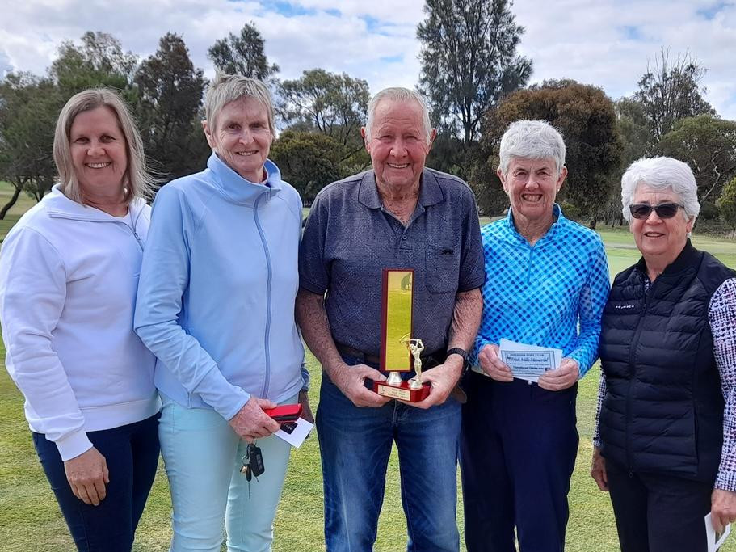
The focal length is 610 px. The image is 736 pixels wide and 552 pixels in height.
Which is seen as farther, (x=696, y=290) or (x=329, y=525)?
(x=329, y=525)

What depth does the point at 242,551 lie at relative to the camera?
2.41m

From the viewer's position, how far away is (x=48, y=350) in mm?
1977

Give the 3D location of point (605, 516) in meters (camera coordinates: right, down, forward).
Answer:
(1.36, 1.37, 3.48)

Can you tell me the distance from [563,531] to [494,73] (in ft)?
132

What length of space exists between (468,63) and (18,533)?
39.9 m

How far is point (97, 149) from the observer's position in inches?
86.2

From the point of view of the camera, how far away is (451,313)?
2.51 meters

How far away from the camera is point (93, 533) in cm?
212

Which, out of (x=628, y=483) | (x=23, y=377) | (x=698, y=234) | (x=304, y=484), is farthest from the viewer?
(x=698, y=234)

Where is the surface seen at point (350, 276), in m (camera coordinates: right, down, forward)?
(-0.07, 0.00, 2.43)

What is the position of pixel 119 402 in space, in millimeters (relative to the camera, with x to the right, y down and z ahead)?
(-868, 441, 2151)

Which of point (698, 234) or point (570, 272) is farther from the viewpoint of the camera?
point (698, 234)

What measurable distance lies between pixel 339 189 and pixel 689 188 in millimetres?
1378

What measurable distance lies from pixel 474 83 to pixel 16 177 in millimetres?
27894

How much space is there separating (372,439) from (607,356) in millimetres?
999

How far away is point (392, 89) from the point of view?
2.42 m

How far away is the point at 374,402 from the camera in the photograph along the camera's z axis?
2340 millimetres

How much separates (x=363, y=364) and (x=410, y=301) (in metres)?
0.33

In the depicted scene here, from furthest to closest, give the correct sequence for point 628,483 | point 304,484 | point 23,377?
1. point 304,484
2. point 628,483
3. point 23,377

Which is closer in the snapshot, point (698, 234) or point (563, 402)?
point (563, 402)

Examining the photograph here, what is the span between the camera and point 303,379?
2.58m

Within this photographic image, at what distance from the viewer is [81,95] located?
2.19 meters
